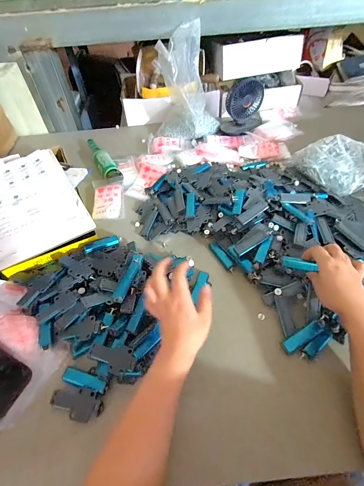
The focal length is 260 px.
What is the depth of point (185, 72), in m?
0.723
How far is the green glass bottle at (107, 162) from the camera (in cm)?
78.9
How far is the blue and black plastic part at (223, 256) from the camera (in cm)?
56.8
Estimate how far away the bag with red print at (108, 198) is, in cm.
69.9
